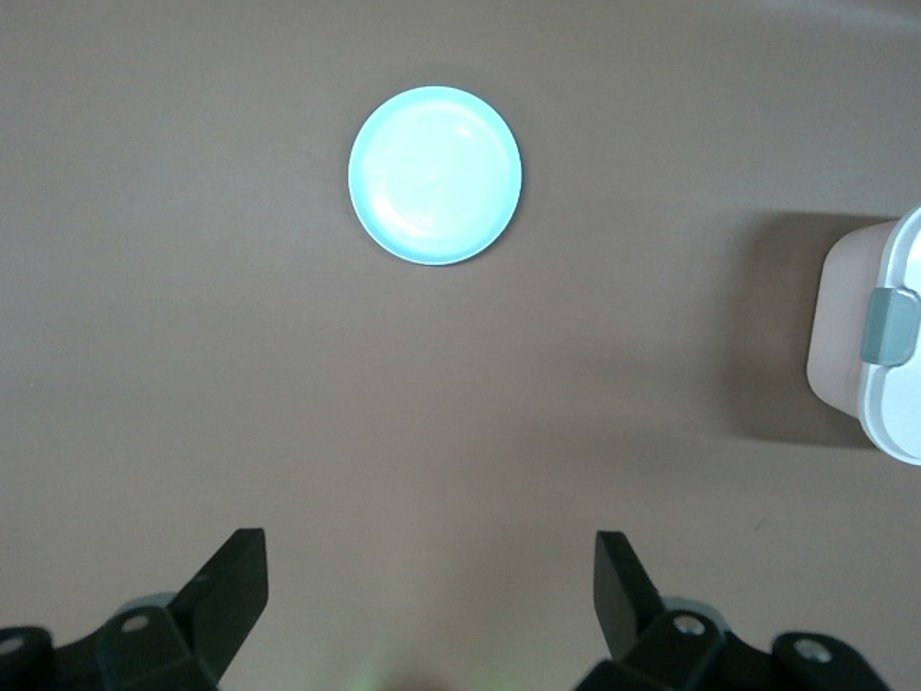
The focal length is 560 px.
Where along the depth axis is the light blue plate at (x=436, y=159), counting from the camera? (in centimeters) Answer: 60.0 cm
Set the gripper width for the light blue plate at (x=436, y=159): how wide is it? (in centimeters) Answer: 18.5 cm
